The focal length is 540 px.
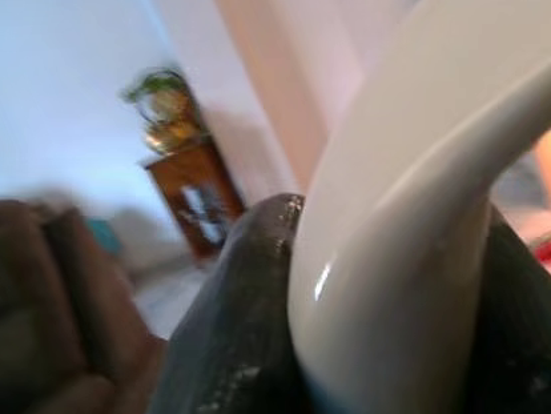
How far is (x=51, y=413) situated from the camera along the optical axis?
3.144ft

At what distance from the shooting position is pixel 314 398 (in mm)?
61

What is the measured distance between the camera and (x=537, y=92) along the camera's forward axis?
0.059m

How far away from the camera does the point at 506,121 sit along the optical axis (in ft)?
0.201

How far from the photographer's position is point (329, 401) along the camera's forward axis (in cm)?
6.1

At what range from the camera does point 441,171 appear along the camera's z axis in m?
0.066

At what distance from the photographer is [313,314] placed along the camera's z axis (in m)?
0.060

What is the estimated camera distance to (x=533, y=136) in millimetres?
63

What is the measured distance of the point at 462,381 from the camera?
0.062 metres
